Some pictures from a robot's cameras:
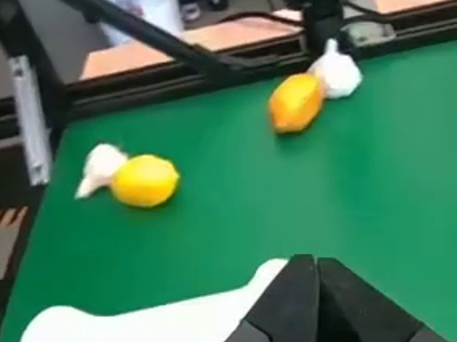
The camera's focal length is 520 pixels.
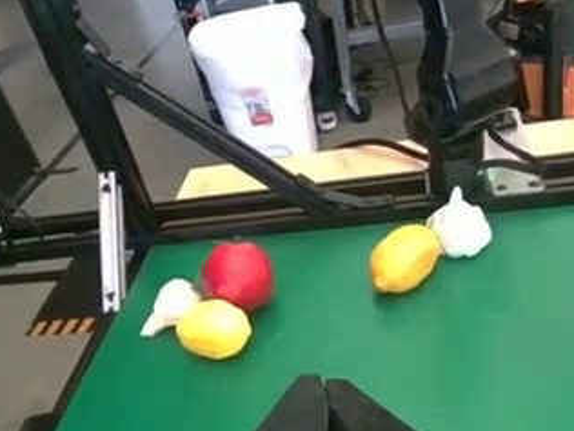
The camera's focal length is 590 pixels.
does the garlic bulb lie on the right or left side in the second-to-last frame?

right

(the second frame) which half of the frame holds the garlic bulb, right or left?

left

